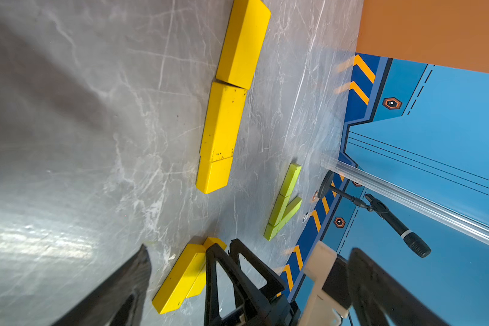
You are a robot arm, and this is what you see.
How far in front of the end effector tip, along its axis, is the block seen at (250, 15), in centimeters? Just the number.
10.8
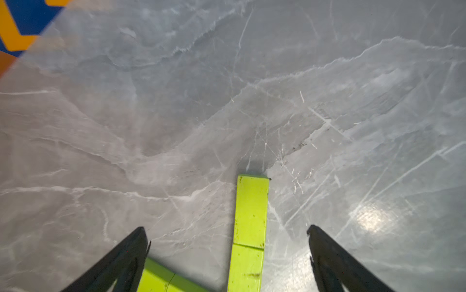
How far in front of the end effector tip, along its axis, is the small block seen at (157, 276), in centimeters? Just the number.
3.1
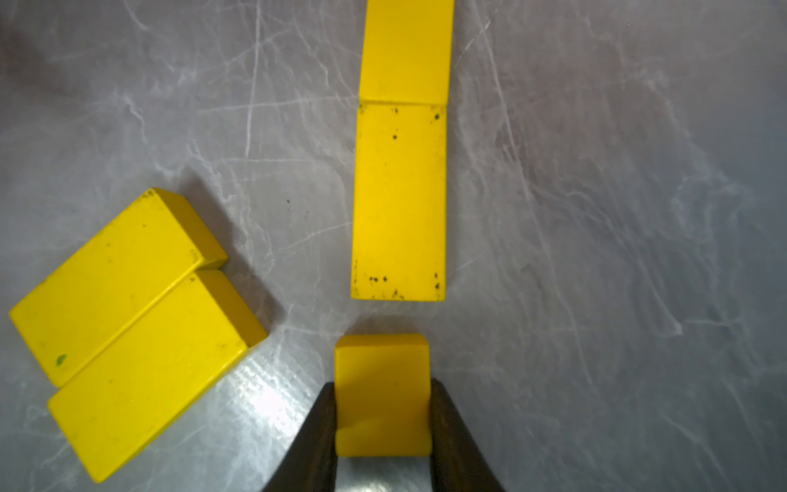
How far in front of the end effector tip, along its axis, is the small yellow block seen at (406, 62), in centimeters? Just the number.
5.0
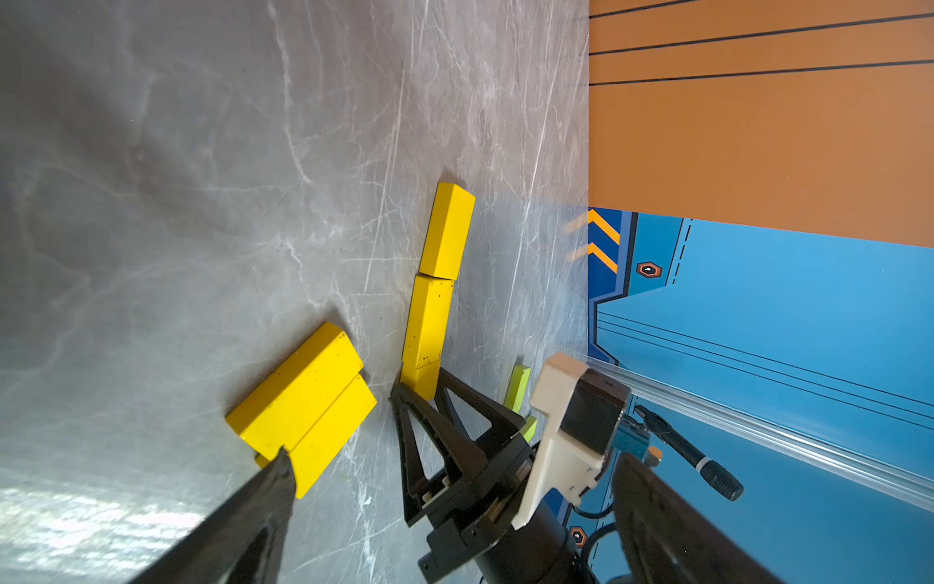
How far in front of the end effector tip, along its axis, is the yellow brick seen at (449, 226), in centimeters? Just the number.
15.5
